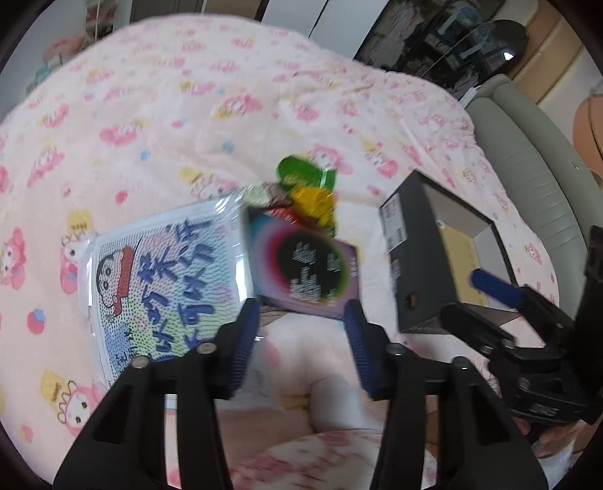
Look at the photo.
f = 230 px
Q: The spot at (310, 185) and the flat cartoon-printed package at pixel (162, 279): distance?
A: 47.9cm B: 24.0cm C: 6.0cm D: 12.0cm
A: B
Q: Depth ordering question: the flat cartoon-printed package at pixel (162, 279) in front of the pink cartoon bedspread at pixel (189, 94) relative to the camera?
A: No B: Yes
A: B
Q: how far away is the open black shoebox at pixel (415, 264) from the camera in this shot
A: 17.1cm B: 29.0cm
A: B
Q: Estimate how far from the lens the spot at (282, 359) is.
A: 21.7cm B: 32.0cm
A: A
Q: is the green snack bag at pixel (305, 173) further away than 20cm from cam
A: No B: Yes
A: B
